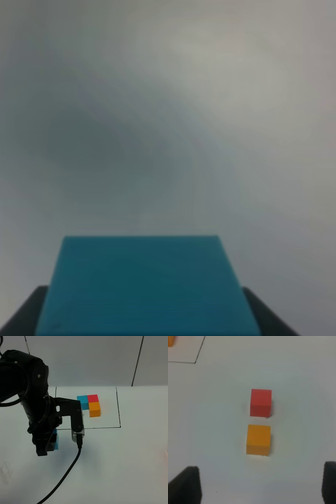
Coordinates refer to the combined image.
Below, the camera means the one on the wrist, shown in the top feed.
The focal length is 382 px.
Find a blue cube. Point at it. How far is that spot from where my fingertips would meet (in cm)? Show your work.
Where the fingertips would meet: pixel (144, 298), depth ≈ 11.7 cm
Blue cube: pixel (147, 298), depth ≈ 9.2 cm
Ahead = object depth - fingertip depth = 9.2 - 11.7 = -2.5 cm
Right of the fingertips ≈ -0.1 cm
Down from the fingertips ≈ -0.8 cm
Distance = √(ahead² + right² + down²) = √((-2.5)² + (-0.1)² + (-0.8)²) = 2.6 cm
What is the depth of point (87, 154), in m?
0.235
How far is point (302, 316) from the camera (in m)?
0.283
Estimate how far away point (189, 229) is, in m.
0.256
